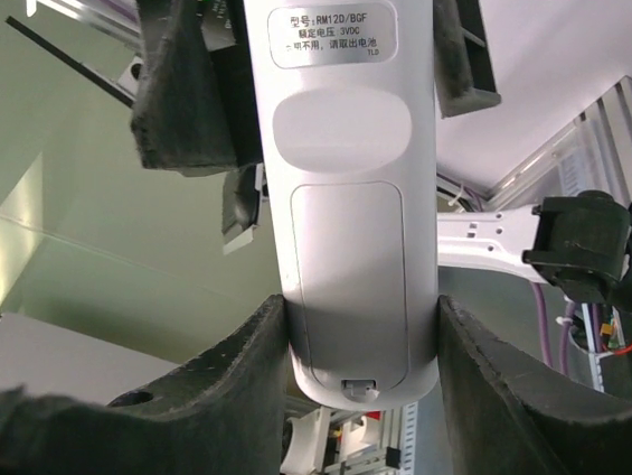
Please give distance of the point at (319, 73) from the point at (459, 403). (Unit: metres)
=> 0.082 metres
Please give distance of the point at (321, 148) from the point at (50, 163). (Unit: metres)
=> 1.398 metres
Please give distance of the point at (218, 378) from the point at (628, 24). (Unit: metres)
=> 0.670 metres
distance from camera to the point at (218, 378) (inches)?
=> 3.2 inches
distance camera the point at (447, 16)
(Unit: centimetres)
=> 12.7 centimetres
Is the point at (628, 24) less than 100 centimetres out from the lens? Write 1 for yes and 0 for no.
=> 1
